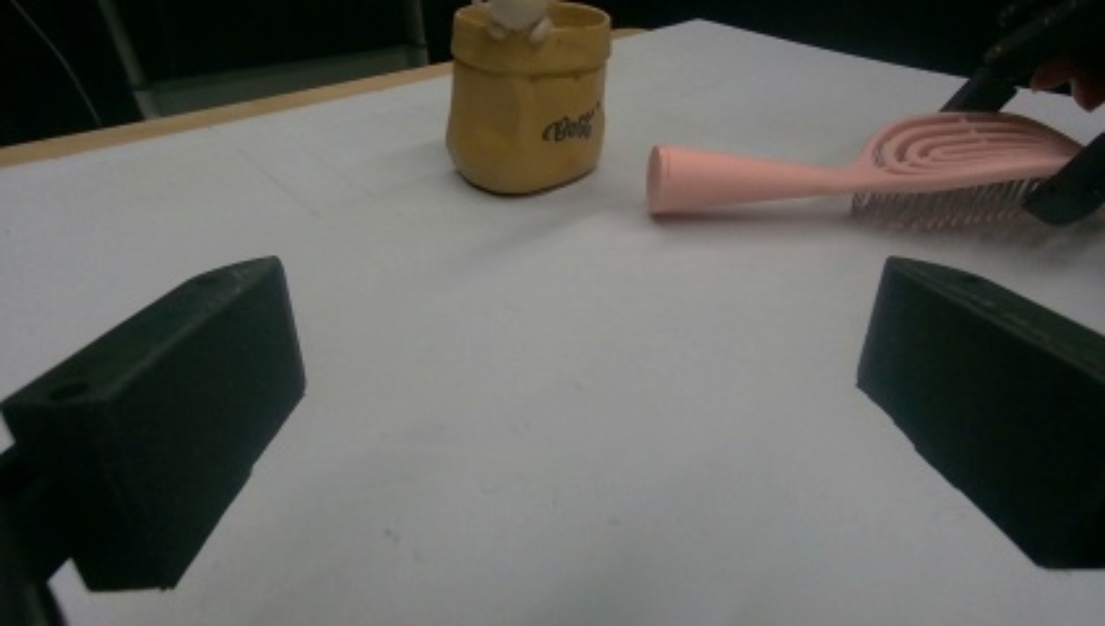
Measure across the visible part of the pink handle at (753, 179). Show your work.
True size ~ 9.3 cm
Edge pixels: (650, 179), (848, 179)
Apparent size = 848 - 650 = 198 px
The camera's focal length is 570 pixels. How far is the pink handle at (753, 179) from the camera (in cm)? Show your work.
Depth = focal length * true size / apparent size = 570 * 9.3 / 198 = 26.8 cm
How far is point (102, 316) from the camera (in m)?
0.206
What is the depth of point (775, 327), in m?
0.214
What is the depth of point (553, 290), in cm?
22.7
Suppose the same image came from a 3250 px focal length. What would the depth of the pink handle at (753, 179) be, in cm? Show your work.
Depth = focal length * true size / apparent size = 3250 * 9.3 / 198 = 152.7 cm
